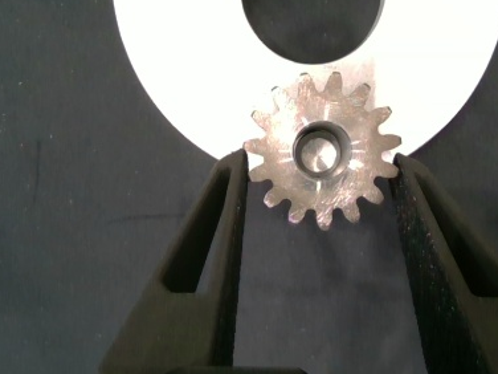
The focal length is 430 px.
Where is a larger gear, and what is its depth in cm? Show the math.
Position in the image: (323, 145)
Endpoints: (295, 96), (358, 217)
Apparent size = sqrt((358 - 295)^2 + (217 - 96)^2) = 136 px
Physical size: about 3.6 cm
Distance = focal length * physical size / apparent size = 430 * 3.6 / 136 = 11.4 cm
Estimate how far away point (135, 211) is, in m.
0.172
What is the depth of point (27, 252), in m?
0.174
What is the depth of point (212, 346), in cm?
6.8
